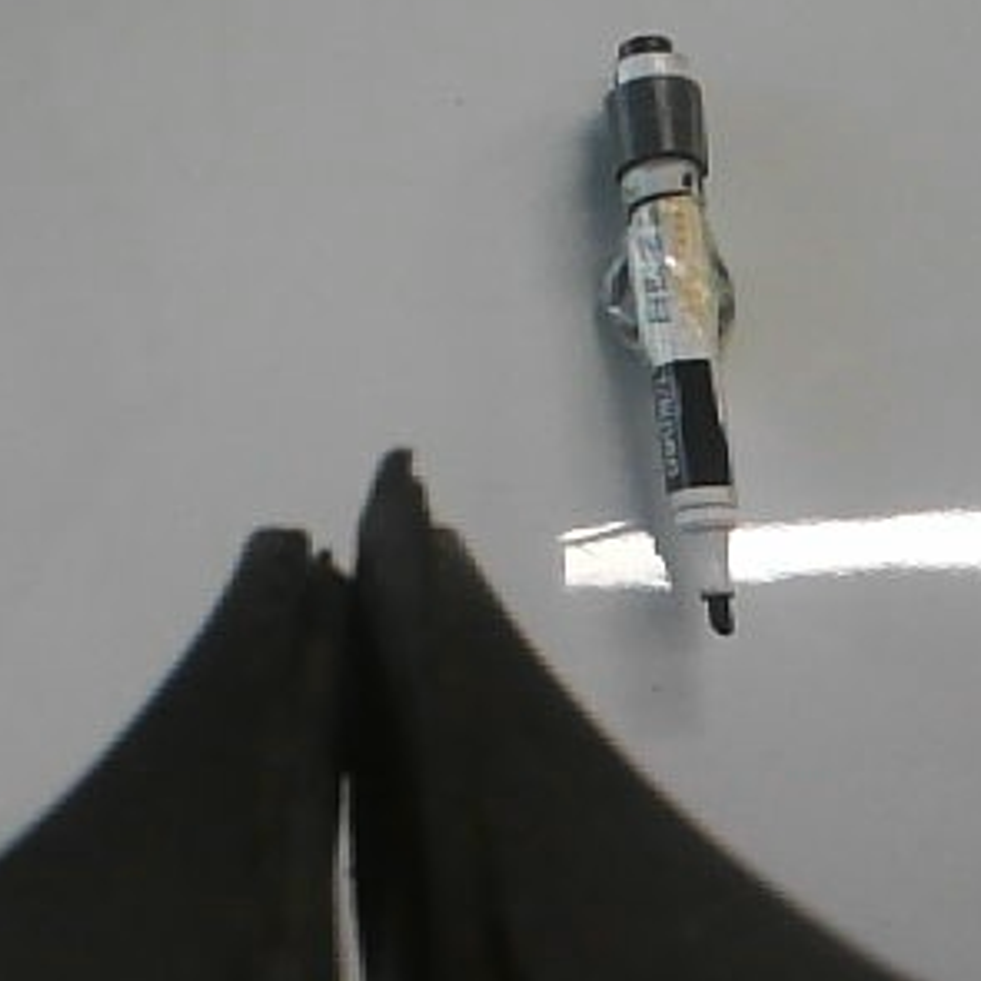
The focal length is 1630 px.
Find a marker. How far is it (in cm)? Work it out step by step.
Location: (660, 121)
Opposite edges: (645, 34), (725, 634)
Size in pixels = √((725 − 645)² + (634 − 34)²) = 605 px
Physical size ≈ 14.0 cm
Distance from the camera = focal length × physical size / size in pixels = 1630 × 14.0 / 605 = 37.7 cm
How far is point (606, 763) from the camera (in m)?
0.09
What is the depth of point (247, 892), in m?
0.07
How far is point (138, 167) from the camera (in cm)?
41.0
